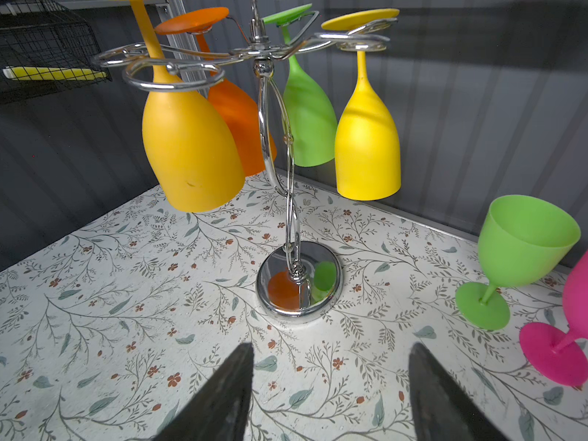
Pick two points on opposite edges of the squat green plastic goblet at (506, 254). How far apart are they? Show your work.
Physical span ≈ 18.3 cm
Edge pixels: (459, 310), (550, 203)
Span in the image = sqrt((550 - 459)^2 + (310 - 203)^2) = 140 px
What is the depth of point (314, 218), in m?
0.54
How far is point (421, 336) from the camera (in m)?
0.35
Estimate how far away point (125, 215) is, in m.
0.58
